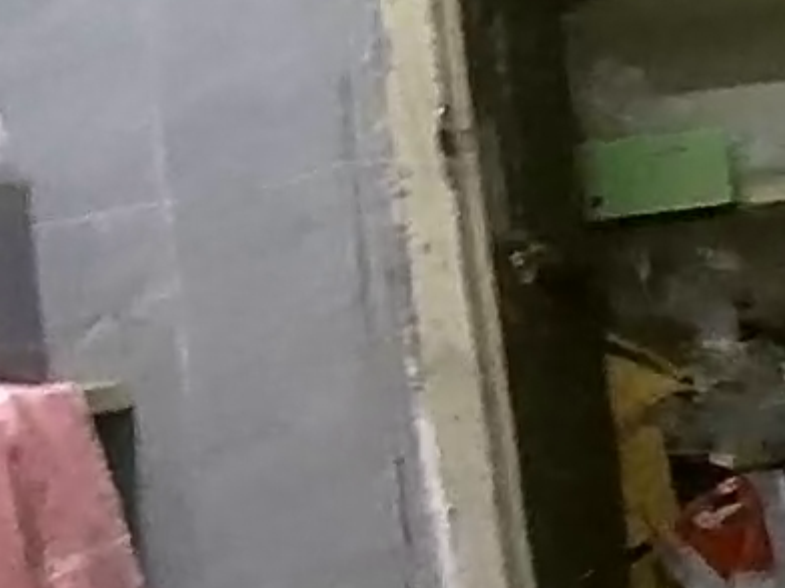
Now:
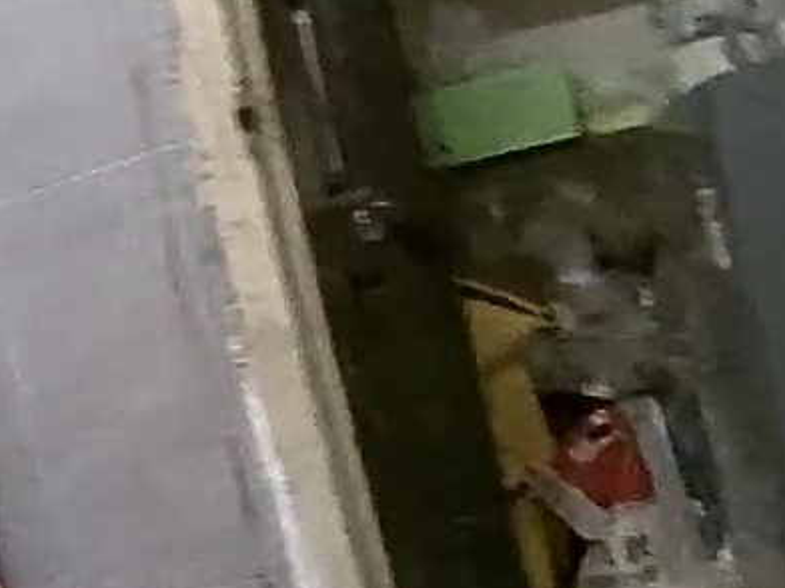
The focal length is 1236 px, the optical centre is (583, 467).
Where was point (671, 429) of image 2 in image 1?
out of view
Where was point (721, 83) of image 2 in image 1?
out of view
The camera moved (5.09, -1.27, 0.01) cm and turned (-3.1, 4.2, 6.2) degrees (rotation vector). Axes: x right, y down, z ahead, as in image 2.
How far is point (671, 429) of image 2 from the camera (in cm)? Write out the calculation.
Match in image 1: out of view, so can't triangulate
Depth by eye ≈ 175.4 cm
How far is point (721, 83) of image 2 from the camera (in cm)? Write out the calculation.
Match in image 1: out of view, so can't triangulate
Depth by eye ≈ 109.5 cm
